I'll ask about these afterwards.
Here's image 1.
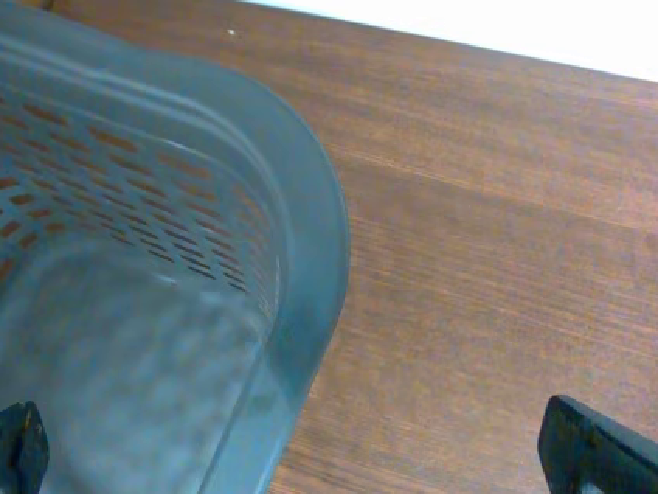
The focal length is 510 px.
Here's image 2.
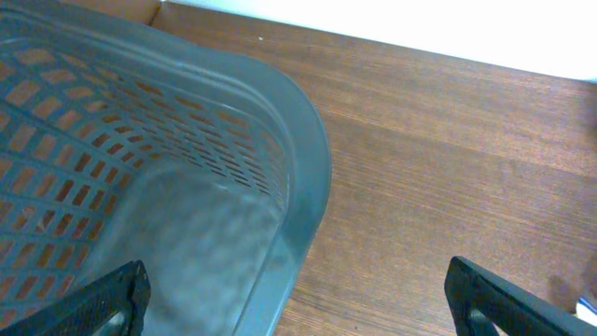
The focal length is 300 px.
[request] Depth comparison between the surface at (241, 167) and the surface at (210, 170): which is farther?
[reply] surface at (210, 170)
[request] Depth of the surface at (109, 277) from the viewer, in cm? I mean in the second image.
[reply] 8.1
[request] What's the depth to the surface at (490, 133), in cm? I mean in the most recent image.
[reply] 44.1
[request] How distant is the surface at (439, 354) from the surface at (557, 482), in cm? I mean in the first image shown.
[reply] 33.5
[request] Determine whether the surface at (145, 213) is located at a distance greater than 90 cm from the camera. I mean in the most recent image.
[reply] No
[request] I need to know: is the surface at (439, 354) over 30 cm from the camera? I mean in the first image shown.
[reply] Yes
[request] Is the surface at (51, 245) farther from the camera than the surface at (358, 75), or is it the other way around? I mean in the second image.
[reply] surface at (358, 75)
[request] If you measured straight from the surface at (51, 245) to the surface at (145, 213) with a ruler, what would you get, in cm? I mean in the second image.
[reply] 10.4
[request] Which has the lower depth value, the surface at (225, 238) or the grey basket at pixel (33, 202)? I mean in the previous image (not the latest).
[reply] surface at (225, 238)
